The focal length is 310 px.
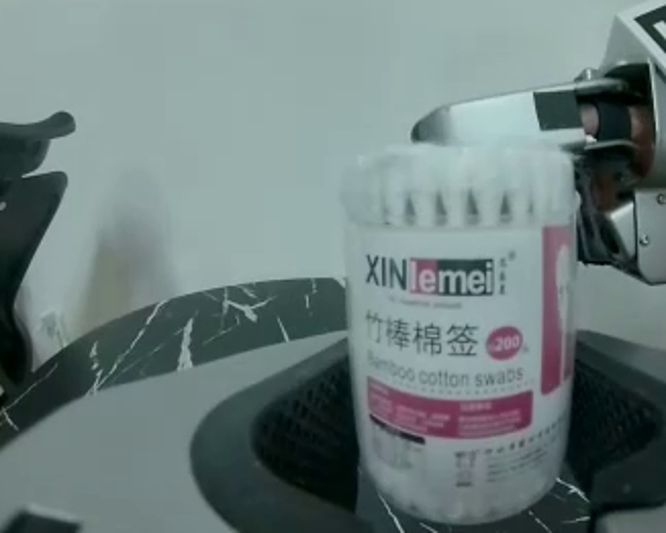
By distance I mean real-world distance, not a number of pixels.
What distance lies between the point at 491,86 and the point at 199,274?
0.842 meters

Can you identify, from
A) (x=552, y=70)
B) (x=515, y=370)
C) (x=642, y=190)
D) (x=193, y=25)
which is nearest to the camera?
(x=515, y=370)

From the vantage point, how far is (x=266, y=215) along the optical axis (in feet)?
2.432

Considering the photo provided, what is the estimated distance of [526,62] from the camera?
51.1 cm

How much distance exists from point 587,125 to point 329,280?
0.659 metres

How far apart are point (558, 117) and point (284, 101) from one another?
0.662m

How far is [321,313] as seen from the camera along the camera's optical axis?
59.9 cm

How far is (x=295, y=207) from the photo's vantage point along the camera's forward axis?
72.3 cm

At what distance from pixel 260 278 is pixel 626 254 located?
0.754 meters

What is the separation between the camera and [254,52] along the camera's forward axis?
628mm

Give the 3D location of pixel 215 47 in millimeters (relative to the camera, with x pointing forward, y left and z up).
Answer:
(642, 314, 476)

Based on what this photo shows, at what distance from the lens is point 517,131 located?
0.109 meters

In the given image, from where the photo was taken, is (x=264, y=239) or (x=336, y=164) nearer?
(x=336, y=164)

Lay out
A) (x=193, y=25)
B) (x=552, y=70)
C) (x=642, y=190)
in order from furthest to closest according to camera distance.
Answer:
1. (x=193, y=25)
2. (x=552, y=70)
3. (x=642, y=190)

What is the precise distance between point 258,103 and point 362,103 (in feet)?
0.778

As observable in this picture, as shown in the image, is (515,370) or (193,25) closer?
(515,370)

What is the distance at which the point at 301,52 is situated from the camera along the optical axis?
60.9cm

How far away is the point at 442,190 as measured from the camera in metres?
0.047

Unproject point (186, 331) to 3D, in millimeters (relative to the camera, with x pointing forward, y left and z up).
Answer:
(516, 229, -105)

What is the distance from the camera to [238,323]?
1.814ft

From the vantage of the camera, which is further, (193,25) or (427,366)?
(193,25)

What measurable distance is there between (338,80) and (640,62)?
63.9cm

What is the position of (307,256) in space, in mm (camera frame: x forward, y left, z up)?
(755, 59, 23)
